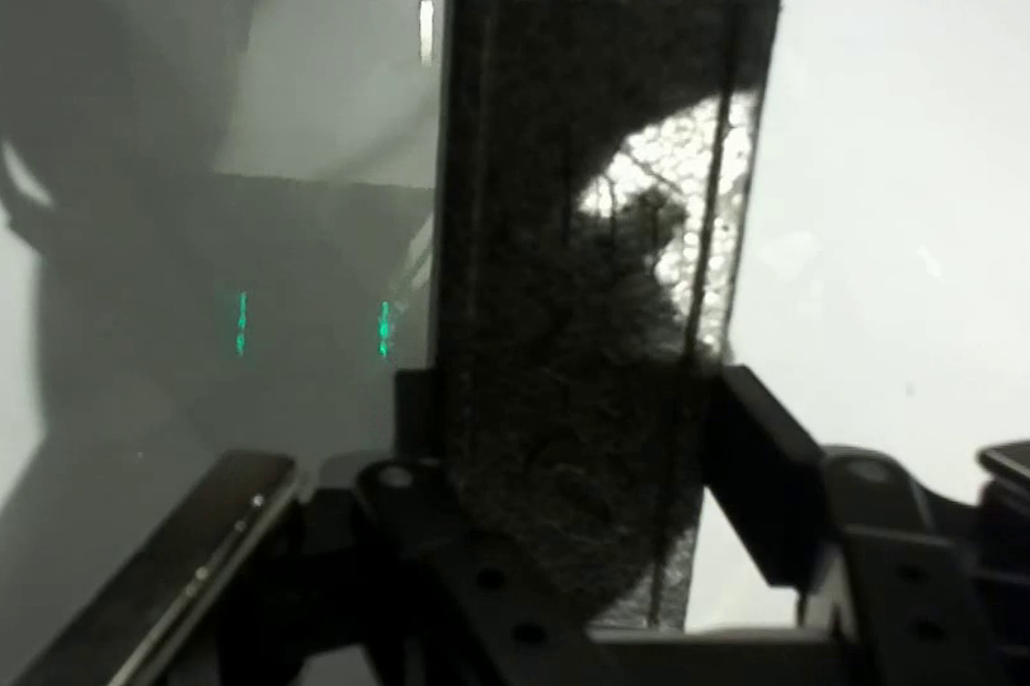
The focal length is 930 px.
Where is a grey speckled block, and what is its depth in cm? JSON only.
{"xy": [606, 67], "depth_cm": 14.2}
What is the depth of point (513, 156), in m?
0.146
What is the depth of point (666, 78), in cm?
14.2
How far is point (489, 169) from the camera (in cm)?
14.7
